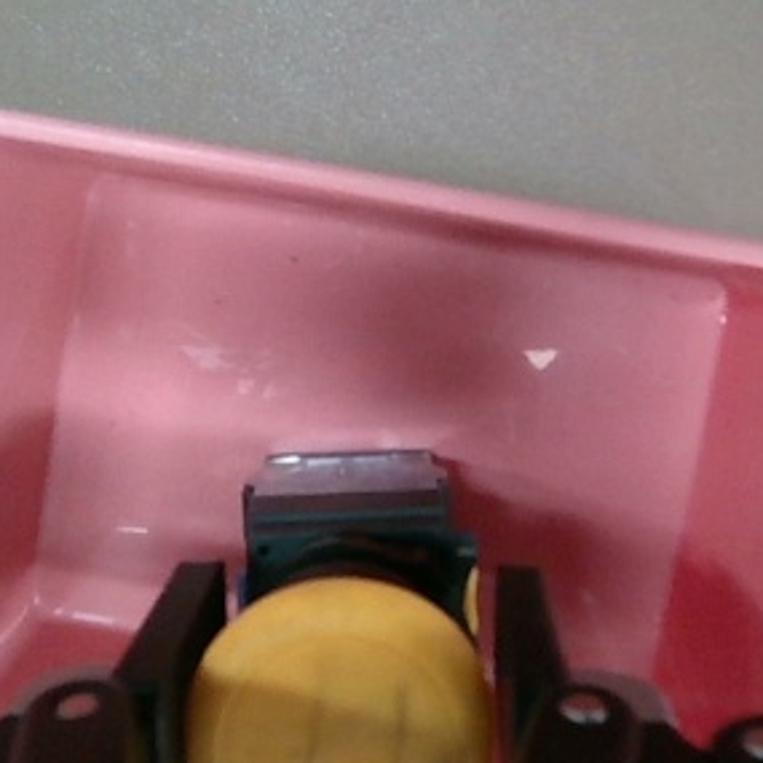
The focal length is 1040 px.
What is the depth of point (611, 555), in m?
0.211
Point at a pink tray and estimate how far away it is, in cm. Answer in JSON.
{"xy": [692, 421], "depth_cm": 20.9}
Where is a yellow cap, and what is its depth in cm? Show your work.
Pixel: (341, 694)
Edge pixels: (188, 730), (488, 730)
Span in the image = 488 - 188 = 300 px
Real span ≈ 3.8 cm
Depth = focal length × real span / span in the image = 1040 × 3.8 / 300 = 13.2 cm
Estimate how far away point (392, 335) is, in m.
0.204
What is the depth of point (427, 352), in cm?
20.5
